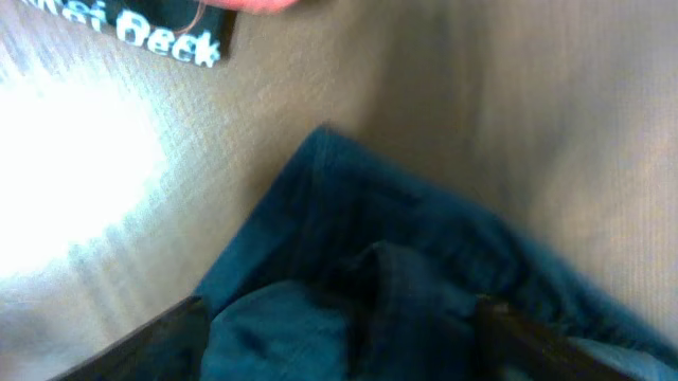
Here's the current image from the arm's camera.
Input: What distance separates the spot at (92, 204) from the spot at (440, 71)?
[1] 15.4 centimetres
[2] 27.7 centimetres
[3] 8.5 centimetres
Output: [1] 15.4 centimetres
Input: Say which is more distant from the camera: the spot at (412, 211) or the spot at (222, 139).
[1] the spot at (222, 139)
[2] the spot at (412, 211)
Output: [2] the spot at (412, 211)
Input: 40 centimetres: is the spot at (528, 41) farther than that from the camera?
[1] No
[2] Yes
Output: [1] No
Input: Depth of the spot at (92, 204) from the viewer?
[1] 19.4 centimetres
[2] 12.8 centimetres
[3] 8.5 centimetres
[4] 29.3 centimetres
Output: [2] 12.8 centimetres
